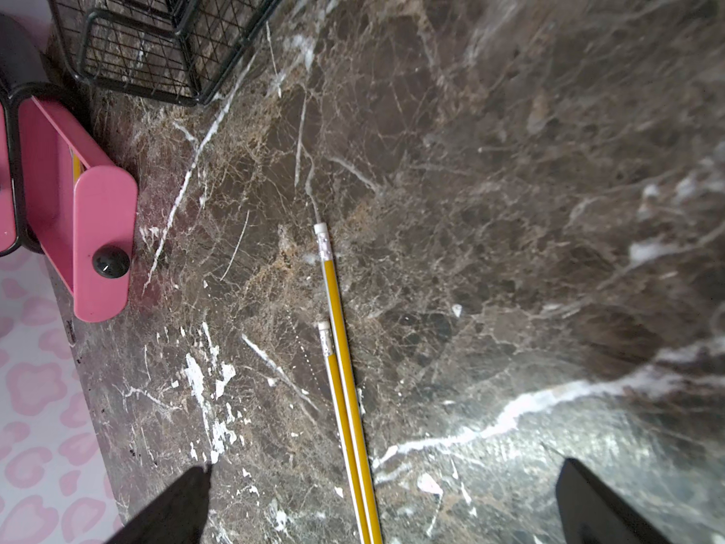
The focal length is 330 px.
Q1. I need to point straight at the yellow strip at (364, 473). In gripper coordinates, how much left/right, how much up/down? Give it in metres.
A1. Move the gripper 0.005 m left and 0.086 m down.

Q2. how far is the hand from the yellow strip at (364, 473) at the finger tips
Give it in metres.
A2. 0.111 m in a straight line.

